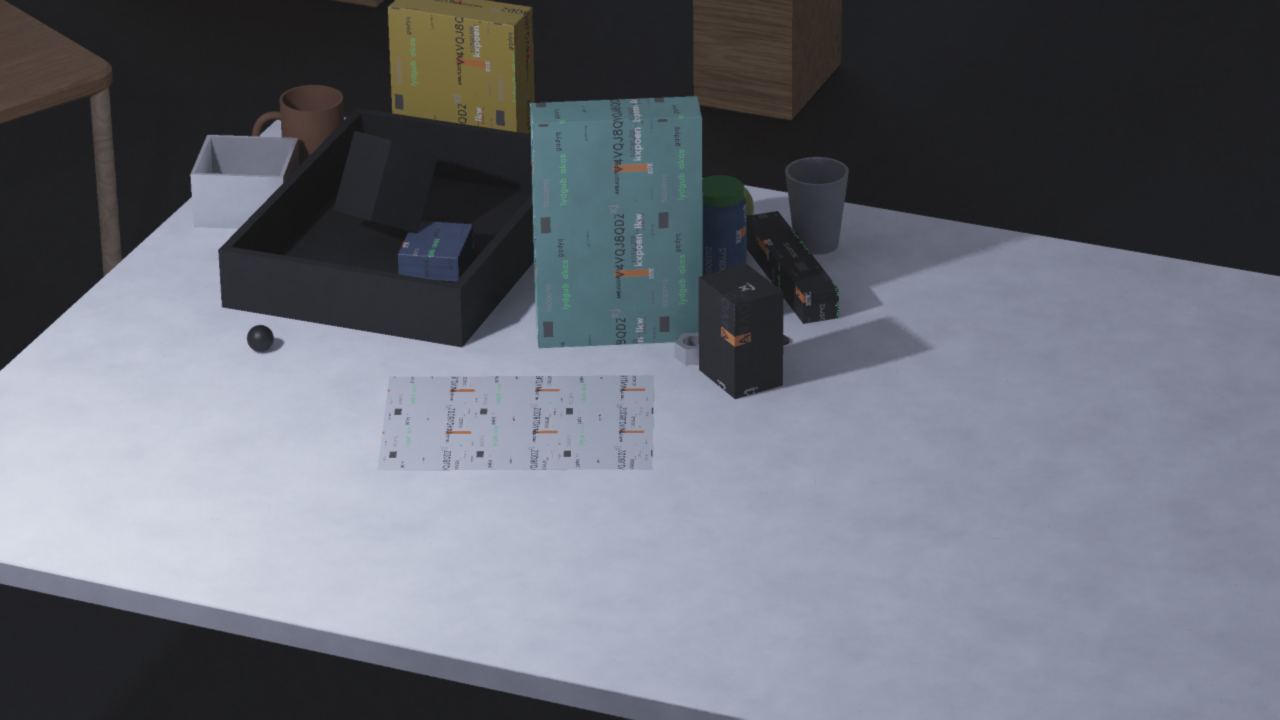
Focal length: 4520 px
What's the camera depth reading for the box located at column 740, row 331? Round it. Answer: 5.0 meters
Need depth of the cup located at column 817, row 201 from the camera. Round it. Answer: 5.3 meters
How far apart are the box located at column 740, row 331 and the cup located at column 817, row 201 in real space, point to point? Round it. Answer: 0.4 meters
